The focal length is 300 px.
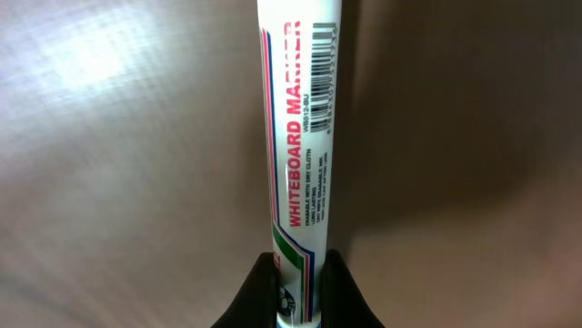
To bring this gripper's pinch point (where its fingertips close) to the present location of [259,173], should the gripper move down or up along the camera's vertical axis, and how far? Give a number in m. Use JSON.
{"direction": "up", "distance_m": 0.031}

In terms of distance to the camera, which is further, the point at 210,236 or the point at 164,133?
the point at 210,236

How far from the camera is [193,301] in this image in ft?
0.417

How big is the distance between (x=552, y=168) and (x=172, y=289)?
6.27 inches

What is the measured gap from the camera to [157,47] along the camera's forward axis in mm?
77

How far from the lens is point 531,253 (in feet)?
0.453

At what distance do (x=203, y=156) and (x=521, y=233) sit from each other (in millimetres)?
140

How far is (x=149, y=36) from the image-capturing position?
76 millimetres

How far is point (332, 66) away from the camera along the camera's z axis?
63 millimetres

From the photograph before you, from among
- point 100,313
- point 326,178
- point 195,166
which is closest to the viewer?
point 326,178

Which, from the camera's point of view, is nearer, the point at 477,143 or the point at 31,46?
the point at 31,46

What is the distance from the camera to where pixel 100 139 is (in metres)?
0.088

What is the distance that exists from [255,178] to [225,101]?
0.028m

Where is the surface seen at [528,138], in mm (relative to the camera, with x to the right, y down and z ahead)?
(85, -9, 105)

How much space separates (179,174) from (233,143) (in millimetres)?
21

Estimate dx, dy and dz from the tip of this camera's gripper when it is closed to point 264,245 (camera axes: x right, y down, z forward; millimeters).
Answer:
(-10, -2, 21)

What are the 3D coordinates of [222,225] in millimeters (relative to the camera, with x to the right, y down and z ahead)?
(-26, 22, 109)

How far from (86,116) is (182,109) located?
2.7 cm

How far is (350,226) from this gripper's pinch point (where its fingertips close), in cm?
3.3

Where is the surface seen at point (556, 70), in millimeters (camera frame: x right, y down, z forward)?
(84, -30, 94)

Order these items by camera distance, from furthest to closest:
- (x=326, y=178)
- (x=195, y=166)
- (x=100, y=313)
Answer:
(x=100, y=313)
(x=195, y=166)
(x=326, y=178)

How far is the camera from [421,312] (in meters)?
0.151

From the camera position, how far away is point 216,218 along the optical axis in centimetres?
10.7

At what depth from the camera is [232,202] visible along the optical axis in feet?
0.342

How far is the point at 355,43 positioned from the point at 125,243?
10.4 centimetres

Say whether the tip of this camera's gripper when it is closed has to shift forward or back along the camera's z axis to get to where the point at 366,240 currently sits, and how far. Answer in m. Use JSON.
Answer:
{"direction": "forward", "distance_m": 0.026}

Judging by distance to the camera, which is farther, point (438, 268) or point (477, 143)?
point (438, 268)
